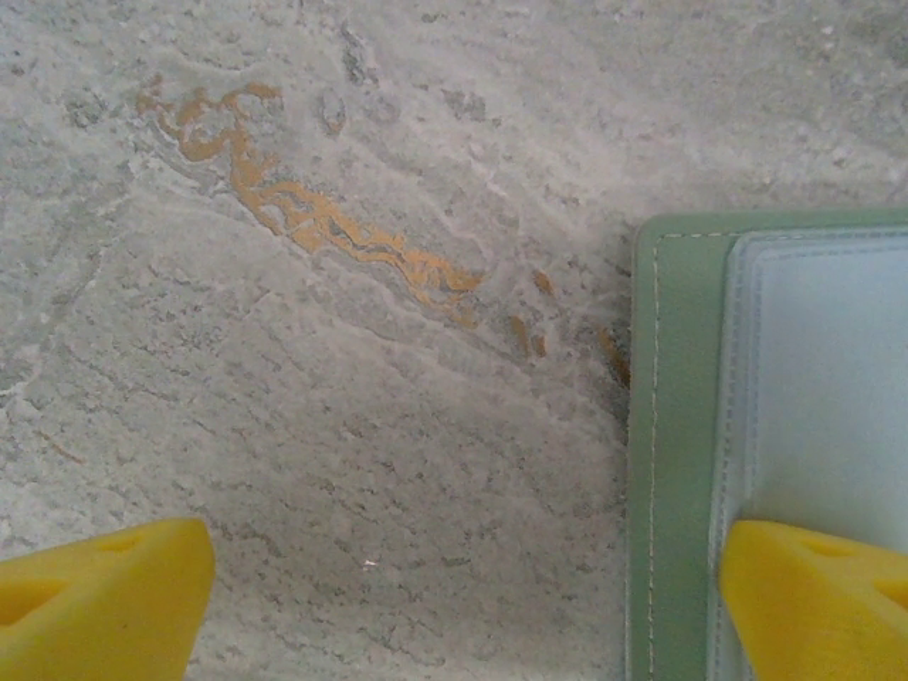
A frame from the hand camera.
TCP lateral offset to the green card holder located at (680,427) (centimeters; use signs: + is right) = 3
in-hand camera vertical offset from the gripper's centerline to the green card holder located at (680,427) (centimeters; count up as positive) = 2
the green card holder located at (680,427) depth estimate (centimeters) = 9
